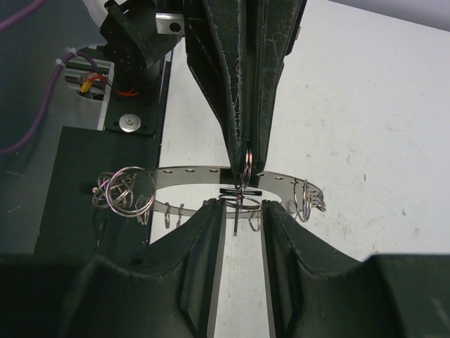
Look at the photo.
Distance between end-effector fingertips and the tiny key seen at [239, 193]? Answer in cm. Number only.
1.2
